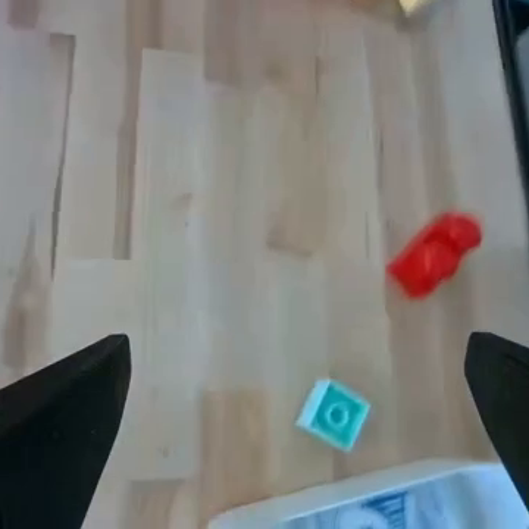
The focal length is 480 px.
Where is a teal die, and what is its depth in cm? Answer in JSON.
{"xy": [335, 410], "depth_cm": 29.2}
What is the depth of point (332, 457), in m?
0.30
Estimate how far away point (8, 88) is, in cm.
29.9
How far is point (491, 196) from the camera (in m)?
0.39
